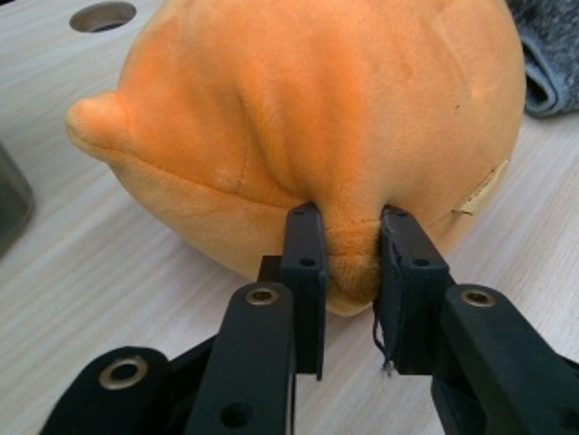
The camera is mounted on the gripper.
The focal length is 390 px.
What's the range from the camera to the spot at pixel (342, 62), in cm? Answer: 10.9 cm
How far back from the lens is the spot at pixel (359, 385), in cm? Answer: 13.5 cm
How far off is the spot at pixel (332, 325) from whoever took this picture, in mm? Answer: 148 mm
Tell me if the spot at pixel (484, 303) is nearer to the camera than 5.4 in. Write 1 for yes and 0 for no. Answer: 1
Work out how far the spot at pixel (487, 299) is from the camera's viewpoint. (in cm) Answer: 7.0 cm
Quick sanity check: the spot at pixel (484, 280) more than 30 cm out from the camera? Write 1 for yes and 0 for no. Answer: 0
